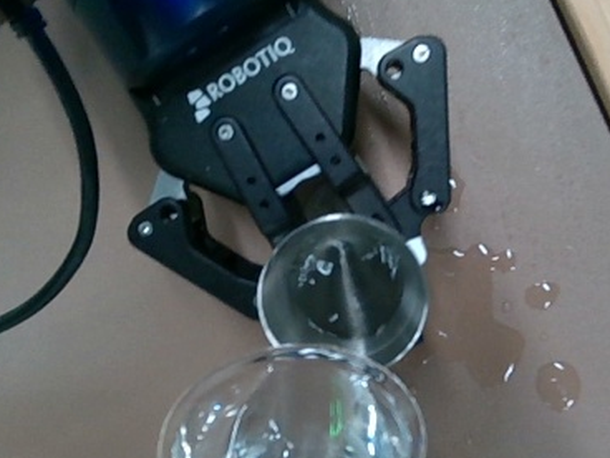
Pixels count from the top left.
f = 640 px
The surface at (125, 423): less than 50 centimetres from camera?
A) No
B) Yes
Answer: B)
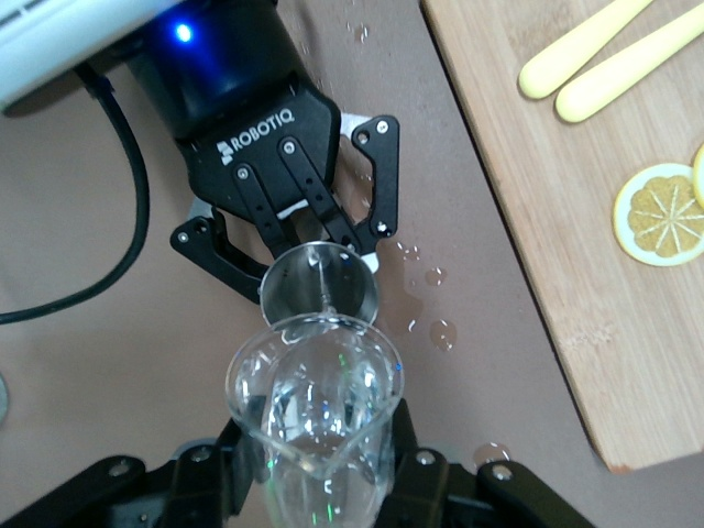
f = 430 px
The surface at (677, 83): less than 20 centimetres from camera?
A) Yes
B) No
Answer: B)
